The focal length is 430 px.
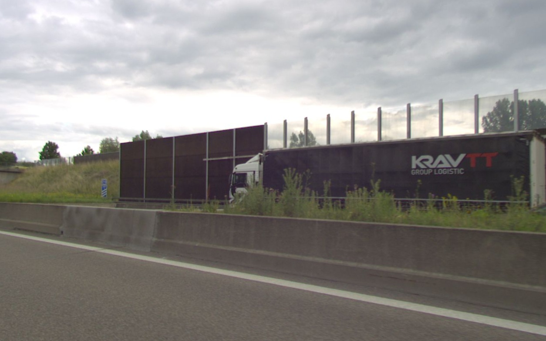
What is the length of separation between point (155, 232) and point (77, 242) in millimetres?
3595

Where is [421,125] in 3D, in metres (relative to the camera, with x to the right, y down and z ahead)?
(9.32, -2.76, 27.64)

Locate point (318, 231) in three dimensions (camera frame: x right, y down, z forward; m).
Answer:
(0.74, 0.97, 7.08)

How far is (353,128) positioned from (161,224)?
22.7m

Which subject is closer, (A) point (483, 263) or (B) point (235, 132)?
(A) point (483, 263)

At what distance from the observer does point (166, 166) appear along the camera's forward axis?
43642 mm

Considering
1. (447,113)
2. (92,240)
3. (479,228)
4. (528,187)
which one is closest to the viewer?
(479,228)

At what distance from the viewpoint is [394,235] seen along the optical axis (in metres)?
6.20

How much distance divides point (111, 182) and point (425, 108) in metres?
45.7

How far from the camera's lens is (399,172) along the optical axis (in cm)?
2003

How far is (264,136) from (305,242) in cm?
2874

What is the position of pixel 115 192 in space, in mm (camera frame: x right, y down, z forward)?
(-20655, 2762, 56227)

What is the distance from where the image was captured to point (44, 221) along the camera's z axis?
13.6m

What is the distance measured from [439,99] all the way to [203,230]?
22.1 metres

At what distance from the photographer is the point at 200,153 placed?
40439 mm

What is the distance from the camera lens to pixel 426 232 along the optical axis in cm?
598

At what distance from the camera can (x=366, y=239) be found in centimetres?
652

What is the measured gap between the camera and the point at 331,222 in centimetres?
692

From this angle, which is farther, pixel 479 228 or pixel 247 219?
pixel 247 219

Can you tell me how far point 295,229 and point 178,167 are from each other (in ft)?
119

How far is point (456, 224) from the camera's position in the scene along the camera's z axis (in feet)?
23.4

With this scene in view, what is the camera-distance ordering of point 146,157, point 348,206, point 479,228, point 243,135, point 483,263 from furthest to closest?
point 146,157 → point 243,135 → point 348,206 → point 479,228 → point 483,263
